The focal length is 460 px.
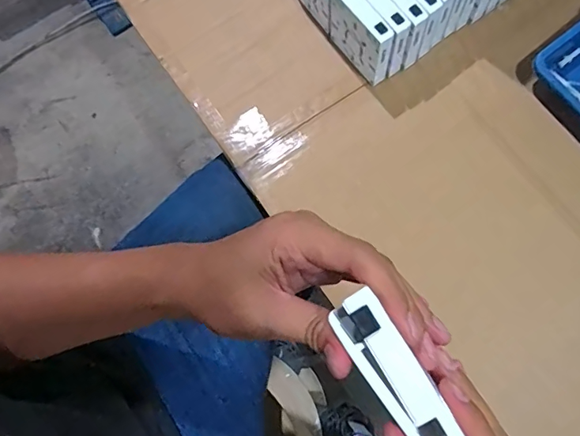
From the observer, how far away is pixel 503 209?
493 millimetres

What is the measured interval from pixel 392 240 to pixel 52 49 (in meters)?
1.400

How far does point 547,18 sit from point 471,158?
0.212m

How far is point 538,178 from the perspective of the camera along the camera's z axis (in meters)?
0.498

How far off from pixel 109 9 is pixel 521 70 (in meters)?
1.355

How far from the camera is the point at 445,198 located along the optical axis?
19.88 inches

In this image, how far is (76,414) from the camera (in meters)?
0.387

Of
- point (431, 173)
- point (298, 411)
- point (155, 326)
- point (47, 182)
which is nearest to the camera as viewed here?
point (155, 326)

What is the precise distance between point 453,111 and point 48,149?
1236 mm

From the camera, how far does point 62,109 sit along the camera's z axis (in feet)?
4.721

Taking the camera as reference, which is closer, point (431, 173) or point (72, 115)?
point (431, 173)

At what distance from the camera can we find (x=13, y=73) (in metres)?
1.481

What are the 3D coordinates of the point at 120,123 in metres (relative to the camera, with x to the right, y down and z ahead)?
(-0.505, -0.284, 1.423)

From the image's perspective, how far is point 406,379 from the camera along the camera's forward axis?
0.215 meters

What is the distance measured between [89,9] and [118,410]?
144.2 cm

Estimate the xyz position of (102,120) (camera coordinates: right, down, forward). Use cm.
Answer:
(-55.9, -29.3, 142.5)

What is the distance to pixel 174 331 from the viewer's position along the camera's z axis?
17.55 inches

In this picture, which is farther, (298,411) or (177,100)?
(177,100)

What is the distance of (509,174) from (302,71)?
27.2 cm

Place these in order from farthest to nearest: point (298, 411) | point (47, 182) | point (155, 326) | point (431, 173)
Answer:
point (47, 182)
point (298, 411)
point (431, 173)
point (155, 326)

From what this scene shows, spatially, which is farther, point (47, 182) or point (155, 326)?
point (47, 182)

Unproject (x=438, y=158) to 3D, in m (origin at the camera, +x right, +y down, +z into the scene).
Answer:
(0.172, -0.068, 0.519)

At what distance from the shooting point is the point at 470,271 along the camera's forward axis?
476 mm
